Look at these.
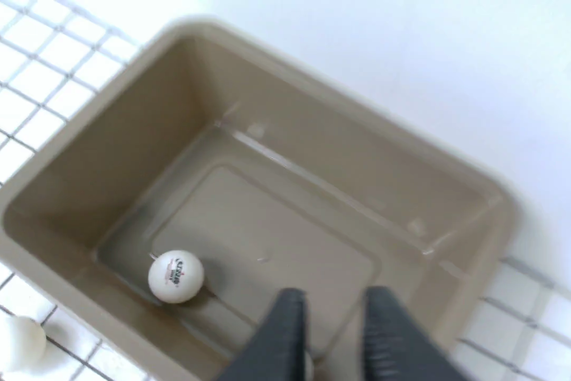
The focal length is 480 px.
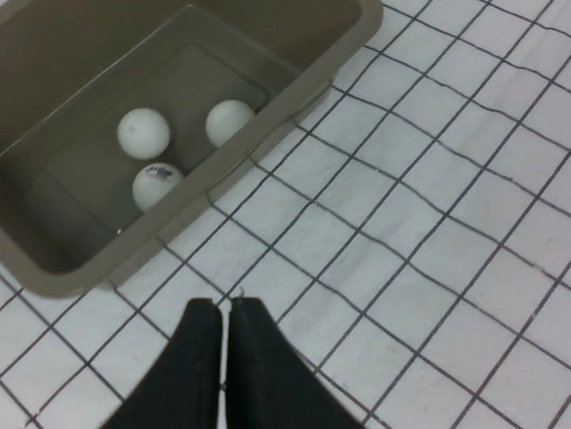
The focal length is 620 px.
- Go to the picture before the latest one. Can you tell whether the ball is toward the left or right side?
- Left.
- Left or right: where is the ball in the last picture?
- Left.
